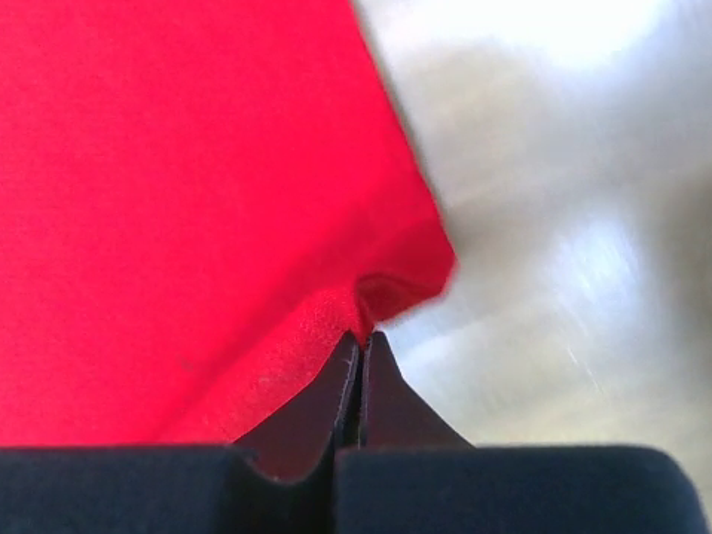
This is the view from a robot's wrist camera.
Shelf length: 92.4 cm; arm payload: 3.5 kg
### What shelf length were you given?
The shelf length I was given is 92.4 cm.

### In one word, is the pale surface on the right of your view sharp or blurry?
Blurry

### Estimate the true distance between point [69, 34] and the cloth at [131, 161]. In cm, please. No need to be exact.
4

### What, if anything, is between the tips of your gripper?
A pinched bit of red cloth is between my gripper's tips.

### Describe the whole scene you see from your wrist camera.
A bright red cloth fills the left side of the view, with its edge bunched up at the tips of my dark gripper. To the right is a pale, shiny surface with blurry bright reflections. A darker patch shows at the far right edge.

